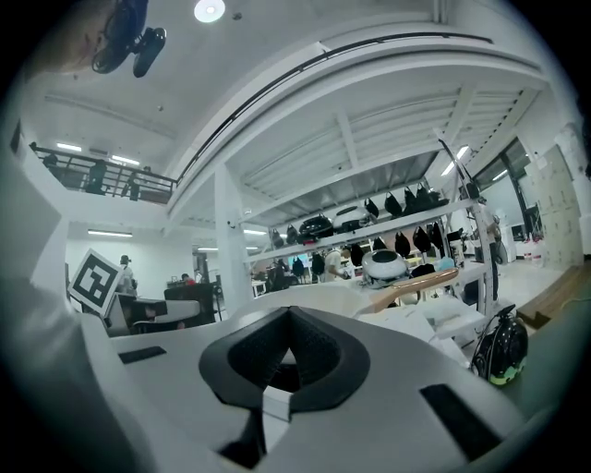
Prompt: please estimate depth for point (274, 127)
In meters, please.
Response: 1.22 meters, roughly.

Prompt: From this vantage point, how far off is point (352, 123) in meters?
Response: Looks like 1.49 meters.

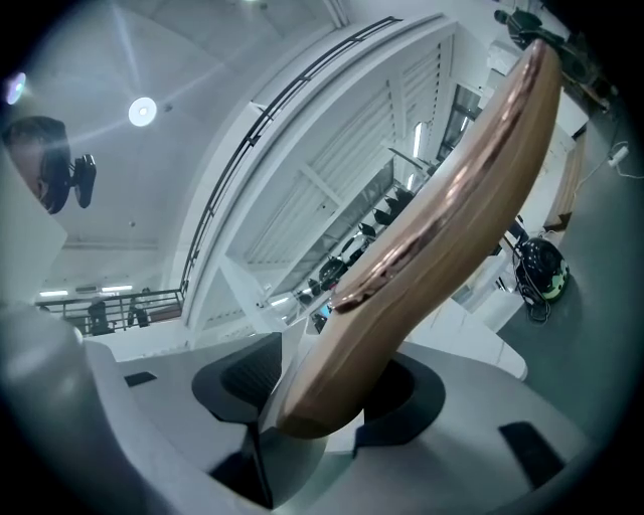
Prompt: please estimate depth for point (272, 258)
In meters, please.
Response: 3.17 meters, roughly.

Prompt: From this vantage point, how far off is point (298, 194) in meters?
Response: Looks like 2.29 meters.

